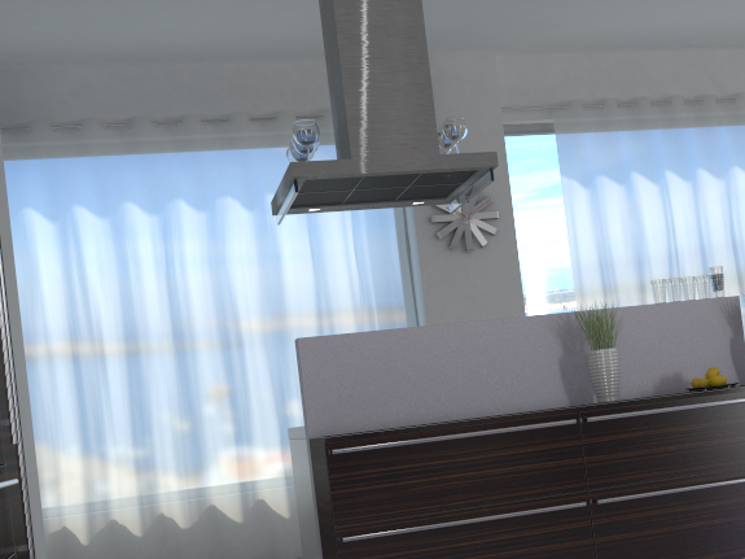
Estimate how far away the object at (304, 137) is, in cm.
537.9
